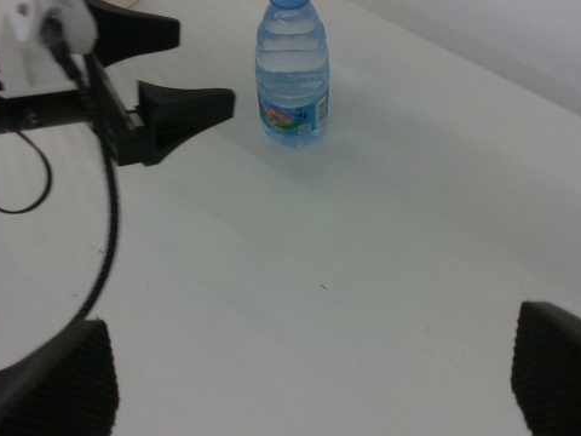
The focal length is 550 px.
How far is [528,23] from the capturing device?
595mm

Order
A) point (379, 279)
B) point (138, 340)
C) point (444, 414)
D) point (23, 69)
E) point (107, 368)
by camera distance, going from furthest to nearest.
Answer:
point (379, 279)
point (138, 340)
point (444, 414)
point (23, 69)
point (107, 368)

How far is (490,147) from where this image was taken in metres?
0.545

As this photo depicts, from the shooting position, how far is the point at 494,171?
1.736 ft

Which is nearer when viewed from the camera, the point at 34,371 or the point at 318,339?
the point at 34,371

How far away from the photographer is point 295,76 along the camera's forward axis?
0.468 metres

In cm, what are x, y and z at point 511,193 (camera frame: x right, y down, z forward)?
(20.7, -2.3, 51.6)

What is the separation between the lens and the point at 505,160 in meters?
0.537

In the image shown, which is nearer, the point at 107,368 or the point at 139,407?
the point at 107,368

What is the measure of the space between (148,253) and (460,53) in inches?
17.70

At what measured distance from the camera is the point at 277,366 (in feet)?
1.405

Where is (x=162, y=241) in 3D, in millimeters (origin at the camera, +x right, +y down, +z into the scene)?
(-114, 21, 488)

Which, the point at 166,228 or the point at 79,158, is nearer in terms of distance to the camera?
the point at 166,228

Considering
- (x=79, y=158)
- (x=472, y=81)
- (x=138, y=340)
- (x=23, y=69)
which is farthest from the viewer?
(x=472, y=81)

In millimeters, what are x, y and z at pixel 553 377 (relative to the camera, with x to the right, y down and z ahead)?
(49, 30, 103)

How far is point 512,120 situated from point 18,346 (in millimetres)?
505

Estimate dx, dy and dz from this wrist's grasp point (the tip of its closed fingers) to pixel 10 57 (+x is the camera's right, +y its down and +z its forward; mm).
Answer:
(-160, -121, 182)

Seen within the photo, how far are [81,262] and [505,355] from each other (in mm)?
361

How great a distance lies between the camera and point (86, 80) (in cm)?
32.5

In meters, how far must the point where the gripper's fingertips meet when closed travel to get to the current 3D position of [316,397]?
0.315

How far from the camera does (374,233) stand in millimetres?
493

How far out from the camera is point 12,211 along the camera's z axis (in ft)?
1.652

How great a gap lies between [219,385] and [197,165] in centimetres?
21.6

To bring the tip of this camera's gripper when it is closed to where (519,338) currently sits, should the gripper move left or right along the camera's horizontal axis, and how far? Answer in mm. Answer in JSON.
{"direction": "right", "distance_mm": 42}

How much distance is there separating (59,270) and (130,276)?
0.203 ft

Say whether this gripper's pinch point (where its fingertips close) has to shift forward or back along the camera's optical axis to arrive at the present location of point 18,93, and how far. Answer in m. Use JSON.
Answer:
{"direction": "forward", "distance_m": 0.196}

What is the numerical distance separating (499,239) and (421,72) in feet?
0.705
